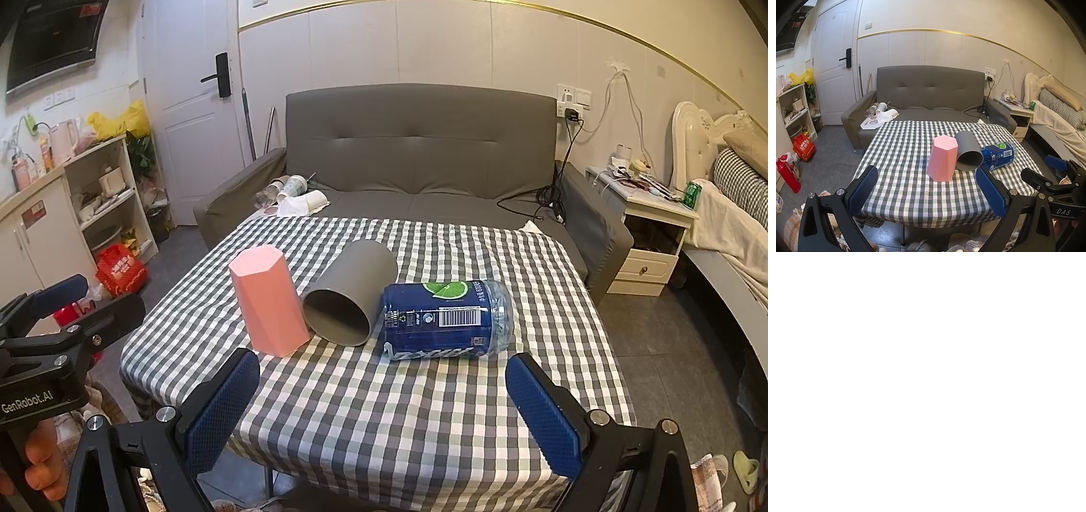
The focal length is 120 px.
How far back from the lens is the blue-labelled plastic bottle seen at (998, 155)? A rough figure will do.
256 mm.
Find out if the checkered tablecloth seen at (911, 194) is farther than 600 mm from the camera
No.
Give me the depth of the pink faceted cup seen at (943, 158). A rough figure will do.
229 mm.
